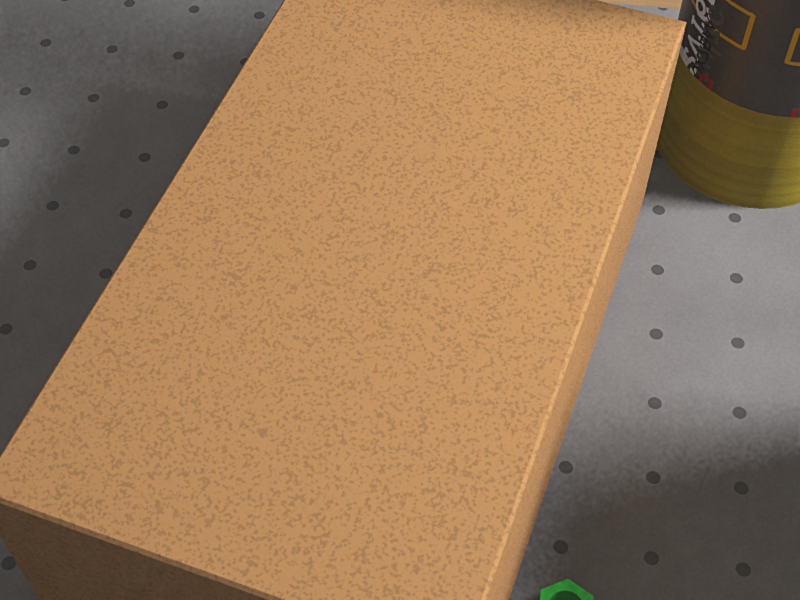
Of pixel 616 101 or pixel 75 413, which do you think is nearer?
pixel 75 413

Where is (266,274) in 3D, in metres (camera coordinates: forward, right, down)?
(0.280, -0.029, -0.006)

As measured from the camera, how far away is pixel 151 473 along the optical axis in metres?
0.25

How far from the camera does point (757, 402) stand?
347 mm

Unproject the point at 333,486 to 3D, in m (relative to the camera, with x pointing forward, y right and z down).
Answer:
(0.250, -0.013, 0.037)

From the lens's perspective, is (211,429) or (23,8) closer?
(211,429)

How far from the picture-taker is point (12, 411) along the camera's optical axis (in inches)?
13.58

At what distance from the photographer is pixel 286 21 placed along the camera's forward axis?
1.072ft

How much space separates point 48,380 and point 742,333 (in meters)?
0.20

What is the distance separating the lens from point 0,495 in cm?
24.9

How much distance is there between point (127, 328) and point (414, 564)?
0.08m

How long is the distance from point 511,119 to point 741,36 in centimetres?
7.6

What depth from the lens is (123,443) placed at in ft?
0.84

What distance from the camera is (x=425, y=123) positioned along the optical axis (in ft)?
1.00

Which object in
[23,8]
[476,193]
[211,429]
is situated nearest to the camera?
[211,429]

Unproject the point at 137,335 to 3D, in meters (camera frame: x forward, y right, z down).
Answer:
(0.270, -0.056, 0.008)

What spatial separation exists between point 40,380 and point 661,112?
18.4cm

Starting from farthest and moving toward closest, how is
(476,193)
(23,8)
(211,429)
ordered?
(23,8), (476,193), (211,429)

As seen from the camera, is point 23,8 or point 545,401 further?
point 23,8

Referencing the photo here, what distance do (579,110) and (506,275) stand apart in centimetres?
5.4

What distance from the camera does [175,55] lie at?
0.42m

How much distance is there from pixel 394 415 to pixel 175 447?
0.146ft

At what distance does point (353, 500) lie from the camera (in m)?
0.25
